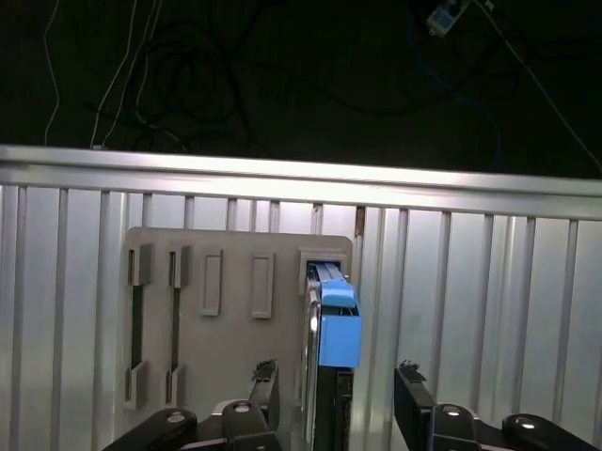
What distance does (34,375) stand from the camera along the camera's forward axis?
35.1 centimetres

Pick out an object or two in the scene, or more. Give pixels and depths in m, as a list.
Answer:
- ribbed metal table [489,283]: 0.346 m
- disk [339,324]: 0.188 m
- grey holder plate [236,357]: 0.340 m

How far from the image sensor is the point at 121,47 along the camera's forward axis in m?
1.175

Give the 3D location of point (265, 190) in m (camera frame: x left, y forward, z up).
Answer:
(0.032, 0.344, 0.037)

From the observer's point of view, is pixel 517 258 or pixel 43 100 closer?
pixel 517 258

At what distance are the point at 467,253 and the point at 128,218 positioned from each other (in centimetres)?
31.8

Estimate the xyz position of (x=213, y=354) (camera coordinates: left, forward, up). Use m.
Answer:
(0.081, 0.341, -0.114)

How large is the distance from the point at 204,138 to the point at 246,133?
0.445ft

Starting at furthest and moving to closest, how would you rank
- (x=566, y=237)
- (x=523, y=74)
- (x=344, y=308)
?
(x=523, y=74) → (x=566, y=237) → (x=344, y=308)

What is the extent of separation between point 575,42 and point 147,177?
54.44 inches

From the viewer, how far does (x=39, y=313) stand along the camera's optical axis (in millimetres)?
349

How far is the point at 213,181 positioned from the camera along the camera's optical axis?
0.345 meters

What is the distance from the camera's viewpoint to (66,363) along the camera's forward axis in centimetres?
35.0

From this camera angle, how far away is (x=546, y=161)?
116.3 cm

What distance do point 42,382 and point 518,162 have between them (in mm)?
1290

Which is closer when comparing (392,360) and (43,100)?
(392,360)

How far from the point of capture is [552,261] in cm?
34.5

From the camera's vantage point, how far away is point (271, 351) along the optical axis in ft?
1.114
